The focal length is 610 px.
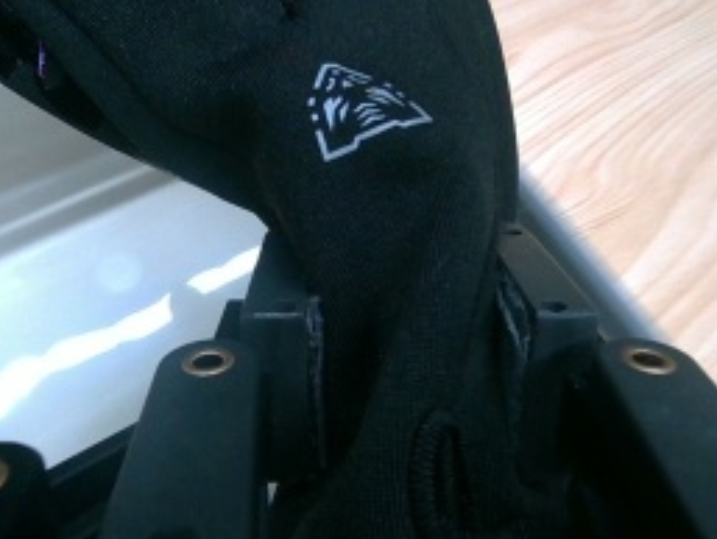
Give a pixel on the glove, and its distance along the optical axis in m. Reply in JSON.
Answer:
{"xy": [389, 222], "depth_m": 0.092}

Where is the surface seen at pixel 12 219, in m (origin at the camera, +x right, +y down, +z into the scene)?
(-0.126, -0.018, 0.217)

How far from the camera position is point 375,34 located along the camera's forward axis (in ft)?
0.331

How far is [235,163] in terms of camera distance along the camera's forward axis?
0.103 m

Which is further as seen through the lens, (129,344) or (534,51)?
(534,51)

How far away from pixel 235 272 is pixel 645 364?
0.170 meters

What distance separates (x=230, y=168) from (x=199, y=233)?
0.427 ft

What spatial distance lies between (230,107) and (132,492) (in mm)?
64

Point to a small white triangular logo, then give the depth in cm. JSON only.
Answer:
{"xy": [361, 110], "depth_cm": 9.6}

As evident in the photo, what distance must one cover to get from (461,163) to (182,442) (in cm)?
6.0

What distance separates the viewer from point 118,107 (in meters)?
0.101

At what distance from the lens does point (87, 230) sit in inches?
8.69

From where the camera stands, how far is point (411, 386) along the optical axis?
0.271 ft

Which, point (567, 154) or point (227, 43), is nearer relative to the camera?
point (227, 43)

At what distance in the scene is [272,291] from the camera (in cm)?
8.8

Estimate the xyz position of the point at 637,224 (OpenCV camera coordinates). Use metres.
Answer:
(0.125, -0.020, 0.271)

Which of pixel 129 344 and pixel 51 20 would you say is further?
pixel 129 344

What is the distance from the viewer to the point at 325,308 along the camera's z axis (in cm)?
8.9

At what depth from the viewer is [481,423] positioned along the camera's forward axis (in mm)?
85
